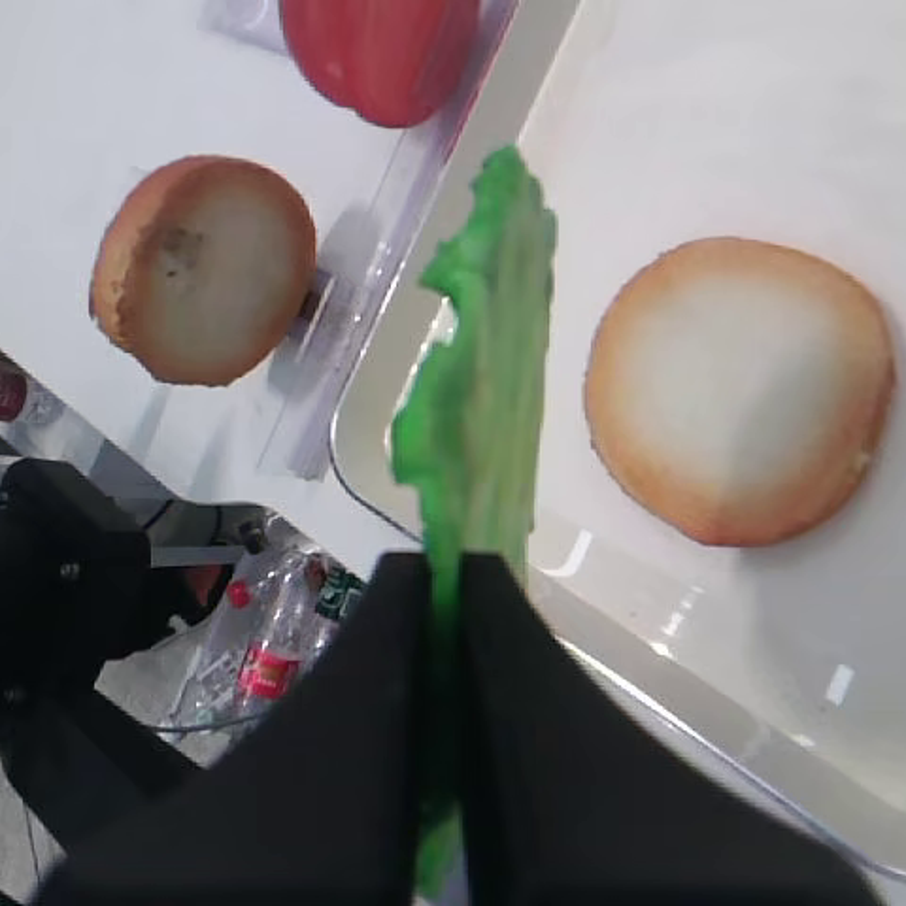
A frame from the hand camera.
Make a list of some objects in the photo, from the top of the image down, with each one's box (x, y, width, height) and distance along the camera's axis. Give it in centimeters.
- red bell pepper: [279, 0, 200, 128], 33.4 cm
- bread bun half: [91, 157, 224, 228], 35.5 cm
- bread bun half: [583, 238, 312, 307], 29.0 cm
- clear plastic bottle: [226, 549, 99, 187], 107.6 cm

